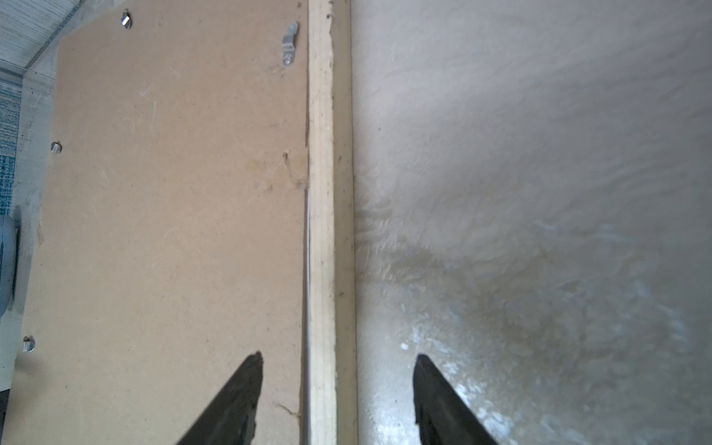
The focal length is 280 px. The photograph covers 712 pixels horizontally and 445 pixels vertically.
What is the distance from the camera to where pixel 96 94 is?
24.7cm

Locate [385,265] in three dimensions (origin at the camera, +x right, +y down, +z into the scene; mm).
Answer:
(14, 19, 137)

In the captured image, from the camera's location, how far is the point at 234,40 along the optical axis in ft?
0.58

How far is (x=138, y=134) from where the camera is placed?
21.2 cm

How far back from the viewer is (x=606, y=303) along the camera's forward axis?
101 mm

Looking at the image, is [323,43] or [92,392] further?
[92,392]

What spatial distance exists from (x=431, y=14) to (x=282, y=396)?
19.8 centimetres

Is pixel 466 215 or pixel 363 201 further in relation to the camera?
pixel 363 201

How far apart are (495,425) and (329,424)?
0.225 ft

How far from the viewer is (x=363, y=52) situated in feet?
0.49

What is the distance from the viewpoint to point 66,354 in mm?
224

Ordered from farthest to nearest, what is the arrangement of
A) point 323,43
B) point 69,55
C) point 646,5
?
point 69,55 → point 323,43 → point 646,5

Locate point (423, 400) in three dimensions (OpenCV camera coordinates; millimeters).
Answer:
(20, 50, 86)

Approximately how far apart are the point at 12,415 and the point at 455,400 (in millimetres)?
423

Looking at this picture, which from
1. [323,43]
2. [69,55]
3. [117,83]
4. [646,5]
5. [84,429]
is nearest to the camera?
[646,5]

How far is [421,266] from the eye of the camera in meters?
0.13

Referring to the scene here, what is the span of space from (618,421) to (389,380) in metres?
0.08

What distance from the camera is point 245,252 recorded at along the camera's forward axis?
158 mm

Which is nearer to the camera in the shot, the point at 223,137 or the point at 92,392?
the point at 223,137

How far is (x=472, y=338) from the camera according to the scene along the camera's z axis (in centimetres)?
11.8

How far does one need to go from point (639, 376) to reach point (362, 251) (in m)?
0.10

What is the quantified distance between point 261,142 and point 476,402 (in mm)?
159

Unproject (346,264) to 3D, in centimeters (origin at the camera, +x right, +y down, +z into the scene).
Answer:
(-0.5, 2.0, 14.0)
